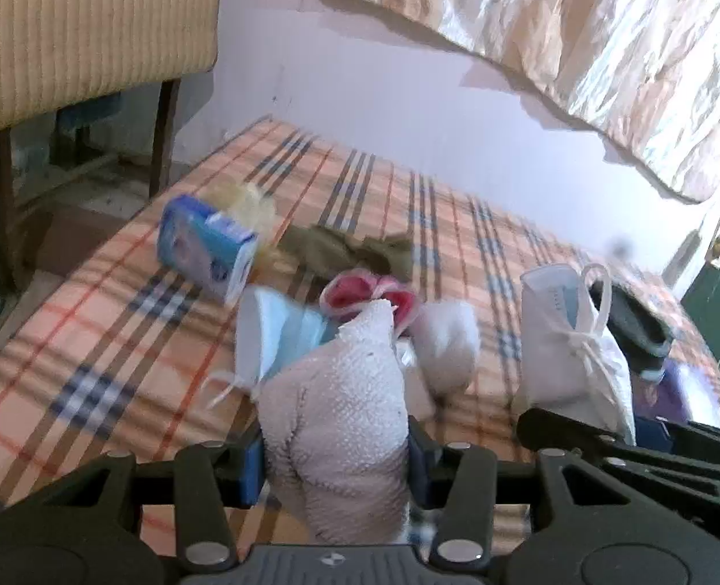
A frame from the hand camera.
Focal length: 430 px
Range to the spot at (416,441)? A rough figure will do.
Roughly 5 in
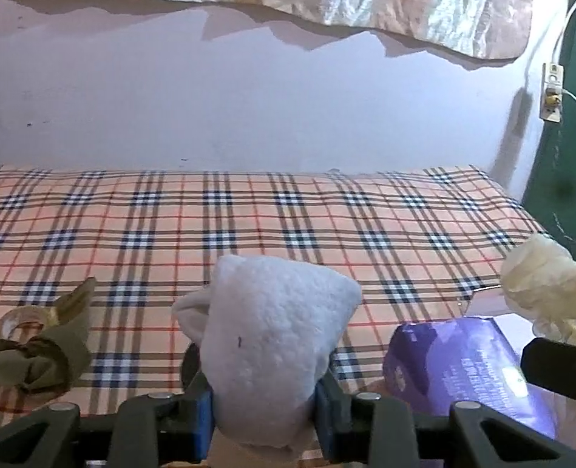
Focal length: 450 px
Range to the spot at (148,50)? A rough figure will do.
Roughly 38 in
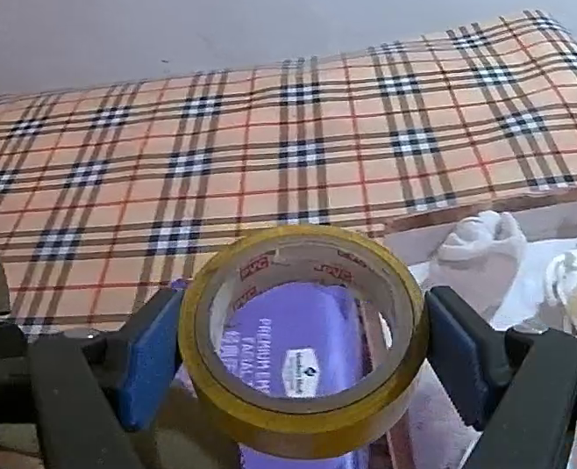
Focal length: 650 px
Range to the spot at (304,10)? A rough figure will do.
Roughly 43 in
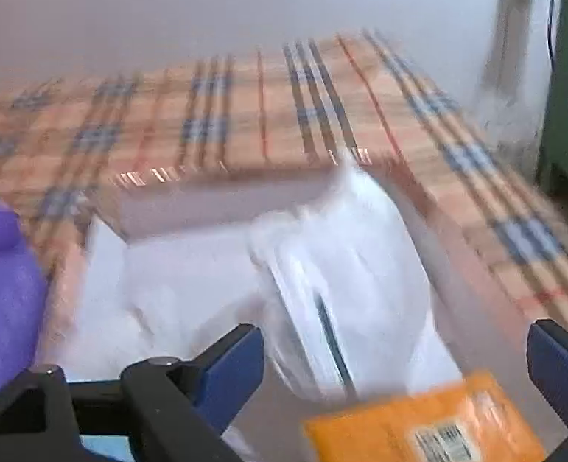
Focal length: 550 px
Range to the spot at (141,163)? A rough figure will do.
Roughly 16 in
